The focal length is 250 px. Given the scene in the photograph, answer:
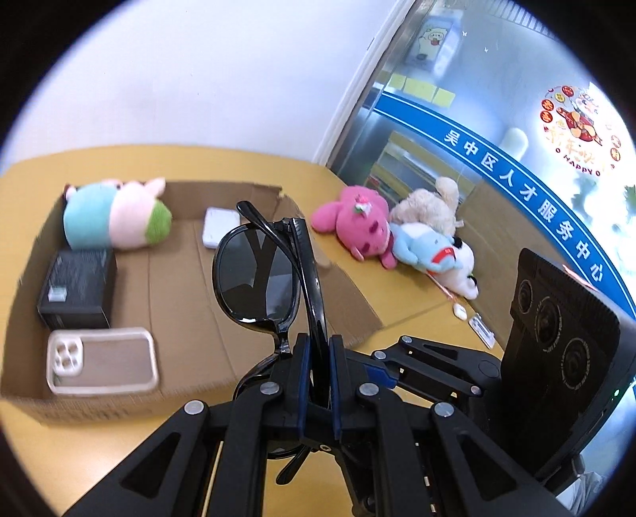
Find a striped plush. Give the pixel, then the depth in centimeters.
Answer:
(115, 215), 23.8 centimeters

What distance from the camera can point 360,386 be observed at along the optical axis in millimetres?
78

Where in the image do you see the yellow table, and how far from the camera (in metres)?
[417,318], 0.488 metres

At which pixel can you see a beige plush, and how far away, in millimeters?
(429, 207), 562 millimeters

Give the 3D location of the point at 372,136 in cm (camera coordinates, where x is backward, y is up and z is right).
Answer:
(-89.1, 58.2, 22.2)

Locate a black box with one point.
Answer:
(80, 286)

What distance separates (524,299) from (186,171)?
2.292 ft

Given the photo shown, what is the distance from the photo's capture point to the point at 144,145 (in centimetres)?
56.3

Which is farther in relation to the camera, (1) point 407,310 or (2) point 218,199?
(1) point 407,310

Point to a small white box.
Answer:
(221, 231)

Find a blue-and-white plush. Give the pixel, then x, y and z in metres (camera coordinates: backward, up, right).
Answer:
(433, 255), at (-0.515, 0.047, 0.261)

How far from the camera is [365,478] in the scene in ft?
0.214

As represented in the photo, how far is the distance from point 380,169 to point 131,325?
0.948 m

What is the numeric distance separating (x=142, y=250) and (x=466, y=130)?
902 mm

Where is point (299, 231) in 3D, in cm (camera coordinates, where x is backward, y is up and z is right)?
(-12.7, 2.3, -1.0)

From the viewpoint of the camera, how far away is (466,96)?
538 mm

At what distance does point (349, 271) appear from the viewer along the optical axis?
0.506 metres

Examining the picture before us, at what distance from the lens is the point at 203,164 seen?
1.965ft

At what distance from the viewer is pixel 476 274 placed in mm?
641

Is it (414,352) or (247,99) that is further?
(247,99)

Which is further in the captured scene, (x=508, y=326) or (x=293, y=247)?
(x=508, y=326)

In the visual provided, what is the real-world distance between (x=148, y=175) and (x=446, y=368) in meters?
0.671

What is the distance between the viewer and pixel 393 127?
80.1cm
